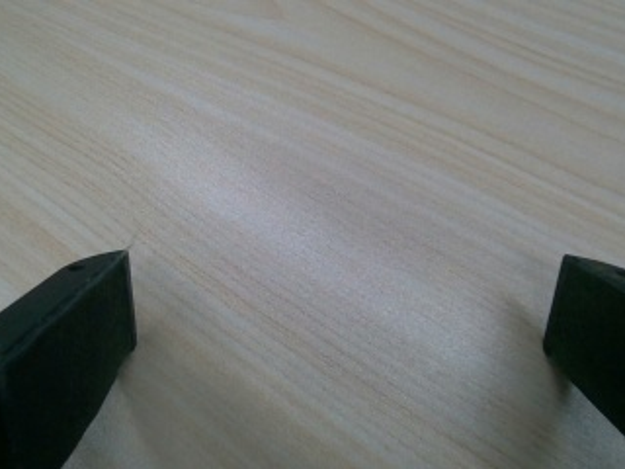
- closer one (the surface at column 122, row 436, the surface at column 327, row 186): the surface at column 122, row 436
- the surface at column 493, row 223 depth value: 4.4 inches
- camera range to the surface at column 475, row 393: 3.7 inches
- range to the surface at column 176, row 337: 3.8 inches
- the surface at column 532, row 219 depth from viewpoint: 4.5 inches
